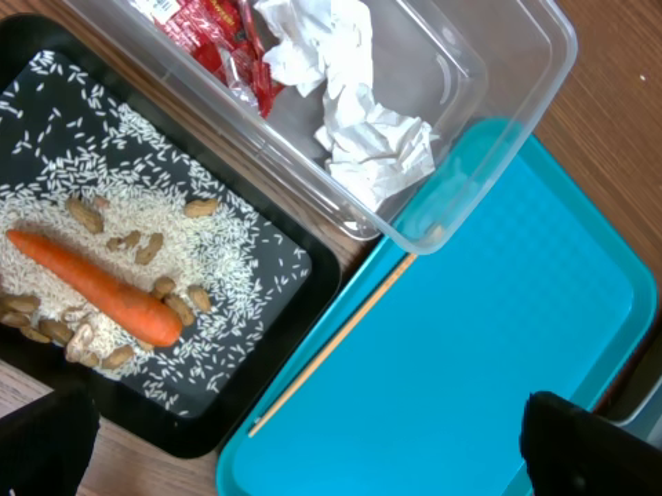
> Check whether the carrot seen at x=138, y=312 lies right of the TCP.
no
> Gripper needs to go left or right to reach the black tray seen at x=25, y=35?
left
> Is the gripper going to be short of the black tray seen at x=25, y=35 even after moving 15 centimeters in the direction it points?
yes
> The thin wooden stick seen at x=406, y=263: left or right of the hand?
right
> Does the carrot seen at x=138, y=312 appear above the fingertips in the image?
yes
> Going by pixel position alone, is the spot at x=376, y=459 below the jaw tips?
yes
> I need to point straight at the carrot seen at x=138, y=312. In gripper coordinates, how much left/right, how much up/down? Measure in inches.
4.6 inches left, 4.0 inches down
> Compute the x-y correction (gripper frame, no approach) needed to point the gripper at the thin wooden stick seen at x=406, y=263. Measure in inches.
3.2 inches right, 4.3 inches down
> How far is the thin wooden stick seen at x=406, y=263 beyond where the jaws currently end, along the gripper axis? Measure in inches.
around 10.7 inches
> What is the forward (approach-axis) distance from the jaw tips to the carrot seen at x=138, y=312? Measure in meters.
around 0.185 meters
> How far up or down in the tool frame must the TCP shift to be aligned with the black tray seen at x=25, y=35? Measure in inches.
2.8 inches up
